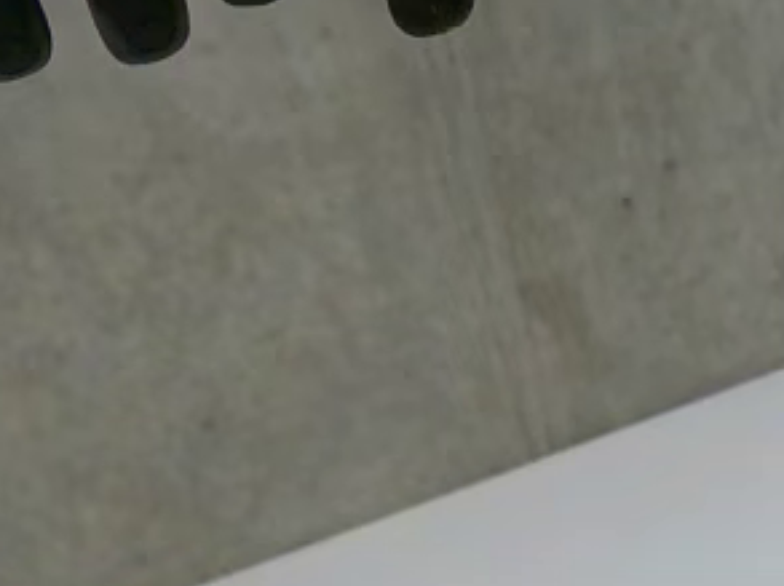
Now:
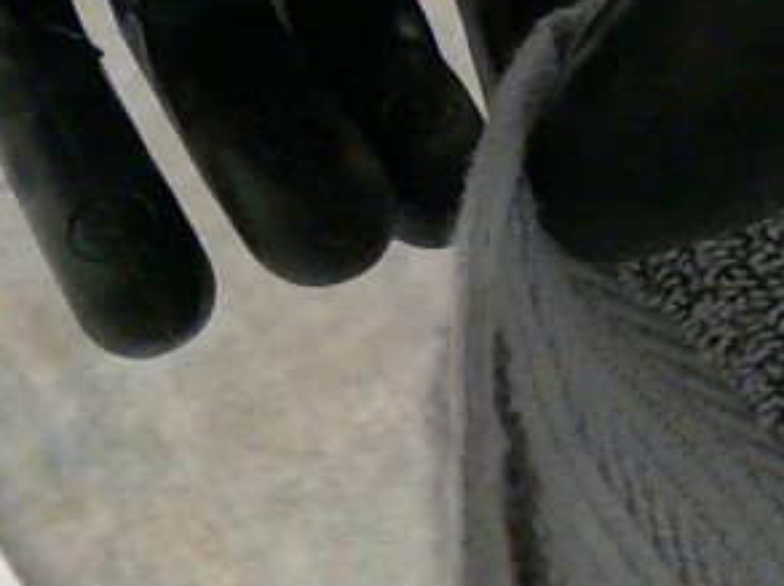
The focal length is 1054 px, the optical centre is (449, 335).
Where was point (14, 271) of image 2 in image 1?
out of view
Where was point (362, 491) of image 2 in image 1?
out of view
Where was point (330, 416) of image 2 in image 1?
out of view
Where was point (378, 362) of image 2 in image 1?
out of view
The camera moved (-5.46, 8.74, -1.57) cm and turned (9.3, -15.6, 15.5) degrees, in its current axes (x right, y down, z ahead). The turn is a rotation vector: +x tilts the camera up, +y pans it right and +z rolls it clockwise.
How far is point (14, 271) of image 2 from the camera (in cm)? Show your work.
Match in image 1: out of view, so can't triangulate
Estimated depth ≈ 65.9 cm
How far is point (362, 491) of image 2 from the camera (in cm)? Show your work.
Match in image 1: out of view, so can't triangulate
Estimated depth ≈ 66.6 cm
